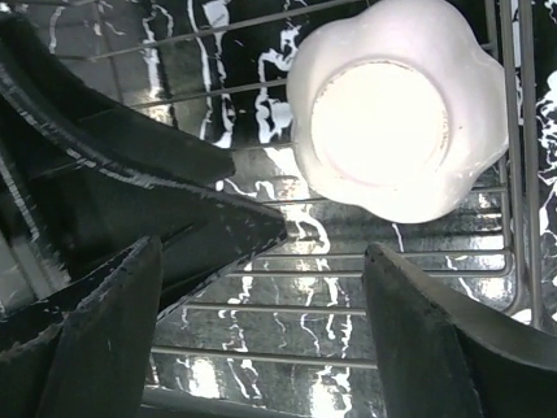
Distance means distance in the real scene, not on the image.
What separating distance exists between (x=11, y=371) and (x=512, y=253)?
241mm

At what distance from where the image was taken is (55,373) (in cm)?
7.7

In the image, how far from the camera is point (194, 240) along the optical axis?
7.03 inches

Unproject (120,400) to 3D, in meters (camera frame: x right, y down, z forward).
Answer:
(-0.034, 0.041, 0.110)

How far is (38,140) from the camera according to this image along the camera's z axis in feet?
0.46

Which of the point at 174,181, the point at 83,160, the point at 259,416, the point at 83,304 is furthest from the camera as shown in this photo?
the point at 259,416

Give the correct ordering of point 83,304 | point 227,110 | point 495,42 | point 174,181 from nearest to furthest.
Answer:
point 83,304 < point 174,181 < point 495,42 < point 227,110

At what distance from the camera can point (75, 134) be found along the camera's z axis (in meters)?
0.14

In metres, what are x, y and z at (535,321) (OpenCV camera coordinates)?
(0.129, 0.056, 0.260)

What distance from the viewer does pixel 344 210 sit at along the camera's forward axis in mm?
277

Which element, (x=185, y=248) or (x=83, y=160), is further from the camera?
(x=185, y=248)

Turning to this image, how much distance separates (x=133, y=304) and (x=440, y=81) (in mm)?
135

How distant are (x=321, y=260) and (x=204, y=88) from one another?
0.386ft

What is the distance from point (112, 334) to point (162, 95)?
0.701ft

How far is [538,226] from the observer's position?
0.24 m

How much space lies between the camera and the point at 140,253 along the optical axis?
0.13 metres

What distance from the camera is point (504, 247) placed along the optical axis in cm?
25.3

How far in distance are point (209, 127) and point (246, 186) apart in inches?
1.56

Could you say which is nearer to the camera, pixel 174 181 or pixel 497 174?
pixel 174 181

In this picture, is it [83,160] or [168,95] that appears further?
[168,95]

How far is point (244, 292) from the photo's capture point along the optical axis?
0.32 metres

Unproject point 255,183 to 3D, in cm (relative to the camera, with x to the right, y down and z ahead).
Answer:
(-1.3, -1.5, 29.2)

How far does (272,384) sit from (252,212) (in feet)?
0.63
